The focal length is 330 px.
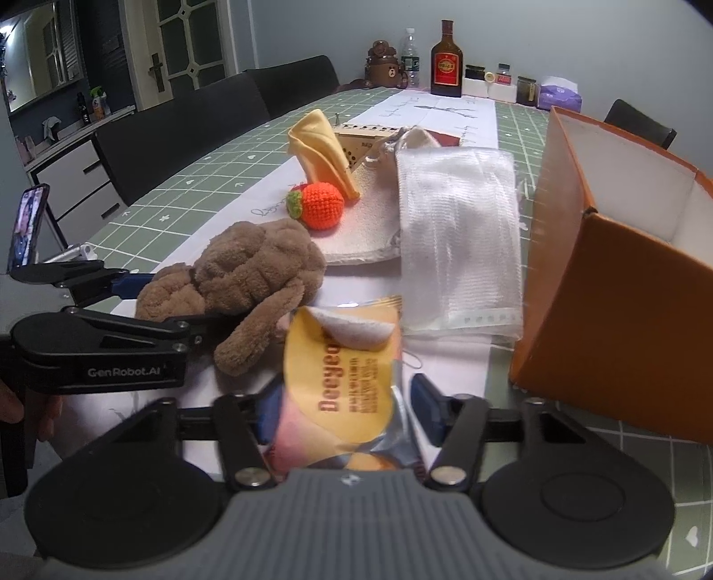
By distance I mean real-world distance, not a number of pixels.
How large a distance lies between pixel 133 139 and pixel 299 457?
566mm

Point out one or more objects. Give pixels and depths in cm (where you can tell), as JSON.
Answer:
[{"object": "white mesh bag", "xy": [459, 232]}, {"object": "door", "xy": [192, 45], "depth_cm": 120.4}, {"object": "yellow snack packet", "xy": [348, 370], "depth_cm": 12.9}, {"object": "phone", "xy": [27, 228]}]

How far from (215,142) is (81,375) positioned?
597 mm

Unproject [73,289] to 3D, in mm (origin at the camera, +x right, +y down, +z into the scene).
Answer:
(-170, -7, 153)

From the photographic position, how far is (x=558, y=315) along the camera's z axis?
132 millimetres

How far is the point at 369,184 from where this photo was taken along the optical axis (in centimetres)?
30.0

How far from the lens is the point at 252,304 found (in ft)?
0.65

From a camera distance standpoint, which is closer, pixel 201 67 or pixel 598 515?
pixel 598 515

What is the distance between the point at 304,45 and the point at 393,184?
1.17 m

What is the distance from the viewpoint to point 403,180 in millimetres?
227

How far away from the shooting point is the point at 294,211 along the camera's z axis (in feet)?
0.91

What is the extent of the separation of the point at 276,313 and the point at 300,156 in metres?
0.18

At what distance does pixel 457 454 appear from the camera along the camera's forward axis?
65 millimetres

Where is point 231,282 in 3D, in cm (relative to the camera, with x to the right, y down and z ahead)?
(-7.2, -1.1, 19.3)

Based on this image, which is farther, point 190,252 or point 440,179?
point 190,252

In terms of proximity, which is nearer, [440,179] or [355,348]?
[355,348]

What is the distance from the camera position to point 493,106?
2.520 ft

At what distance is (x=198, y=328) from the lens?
17.7cm
